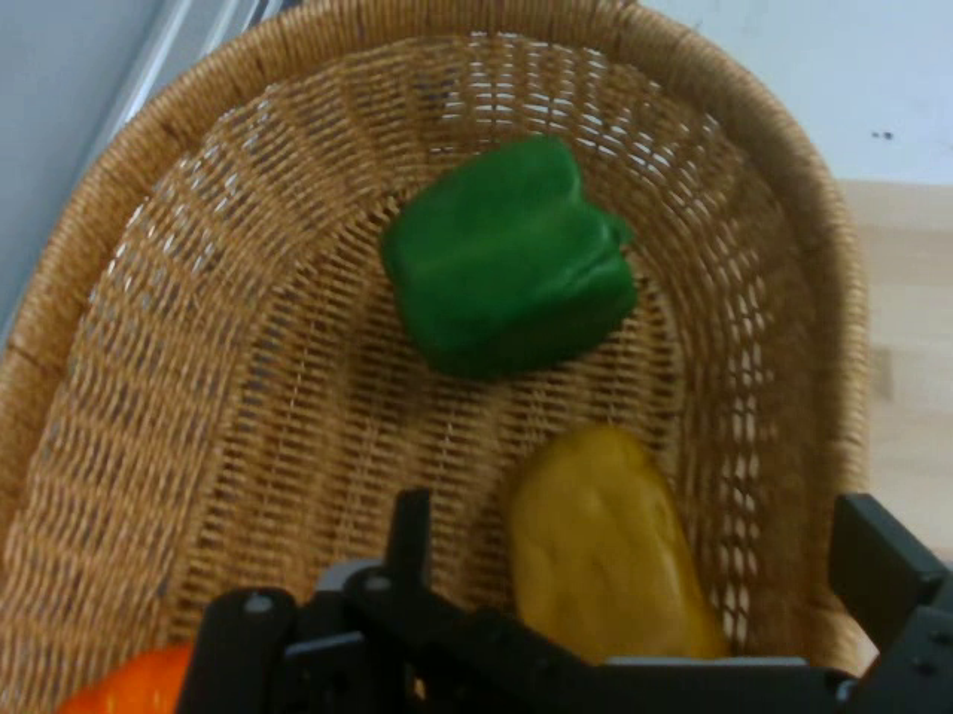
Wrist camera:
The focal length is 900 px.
Prompt: need distance the yellow pepper at (603,552) to the green pepper at (507,274)
Response: 9.4 cm

Prompt: Exceeds 20 cm in width: the green pepper at (507,274)?
Response: Nope

